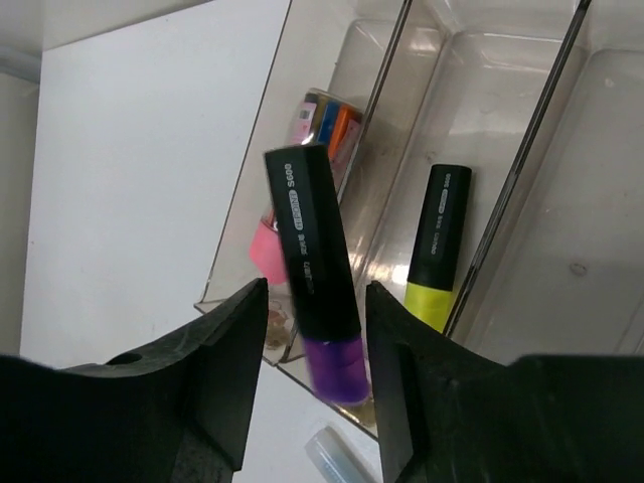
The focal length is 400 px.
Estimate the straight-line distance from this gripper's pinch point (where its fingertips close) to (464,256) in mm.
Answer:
123

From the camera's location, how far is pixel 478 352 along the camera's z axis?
233 mm

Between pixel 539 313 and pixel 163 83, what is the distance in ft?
1.29

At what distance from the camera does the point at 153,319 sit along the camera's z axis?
1.313 ft

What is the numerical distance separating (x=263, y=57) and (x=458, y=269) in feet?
0.77

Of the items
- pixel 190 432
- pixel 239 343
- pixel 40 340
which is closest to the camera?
pixel 190 432

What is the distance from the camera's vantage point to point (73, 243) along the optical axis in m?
0.49

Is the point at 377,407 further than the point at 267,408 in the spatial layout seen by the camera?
No

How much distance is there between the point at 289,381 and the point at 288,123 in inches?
7.61

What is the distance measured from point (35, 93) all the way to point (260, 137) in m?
0.54

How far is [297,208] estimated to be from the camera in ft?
0.44

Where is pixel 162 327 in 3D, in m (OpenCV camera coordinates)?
(-0.168, 0.089, 0.392)

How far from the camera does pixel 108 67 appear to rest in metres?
0.46

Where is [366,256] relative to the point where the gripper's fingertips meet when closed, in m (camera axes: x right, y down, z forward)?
(0.030, -0.007, 0.123)

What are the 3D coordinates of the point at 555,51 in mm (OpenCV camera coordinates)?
(123, -102, 213)

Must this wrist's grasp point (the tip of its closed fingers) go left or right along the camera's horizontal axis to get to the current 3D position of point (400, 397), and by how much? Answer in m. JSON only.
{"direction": "right", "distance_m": 0.019}

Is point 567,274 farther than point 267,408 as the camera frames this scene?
No

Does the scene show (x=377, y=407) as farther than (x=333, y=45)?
No

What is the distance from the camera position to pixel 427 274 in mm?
231

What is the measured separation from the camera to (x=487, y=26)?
0.23 m

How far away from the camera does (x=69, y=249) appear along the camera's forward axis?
496 millimetres

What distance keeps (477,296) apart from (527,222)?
1.97 inches

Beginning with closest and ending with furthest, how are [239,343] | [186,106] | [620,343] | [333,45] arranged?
[239,343], [620,343], [333,45], [186,106]

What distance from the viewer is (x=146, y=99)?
415mm

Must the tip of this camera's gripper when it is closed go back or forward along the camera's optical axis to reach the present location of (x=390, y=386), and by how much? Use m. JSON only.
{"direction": "back", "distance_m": 0.061}

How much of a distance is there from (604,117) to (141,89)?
420 mm

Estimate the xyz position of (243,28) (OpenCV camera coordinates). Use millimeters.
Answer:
(-77, -183, 341)
